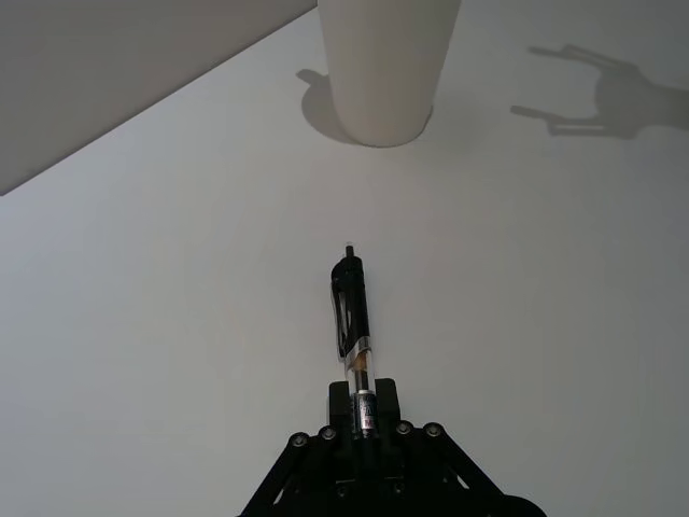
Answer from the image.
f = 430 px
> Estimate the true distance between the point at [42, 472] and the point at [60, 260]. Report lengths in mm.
Roughly 102 mm.
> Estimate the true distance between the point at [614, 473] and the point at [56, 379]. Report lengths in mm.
Roughly 241 mm.
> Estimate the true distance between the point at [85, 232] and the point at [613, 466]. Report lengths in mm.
Roughly 279 mm.
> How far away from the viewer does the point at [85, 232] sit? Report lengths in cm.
Roughly 23.1 cm.
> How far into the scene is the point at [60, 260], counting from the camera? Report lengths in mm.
Roughly 219 mm.
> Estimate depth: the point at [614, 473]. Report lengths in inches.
Roughly 6.8 in.
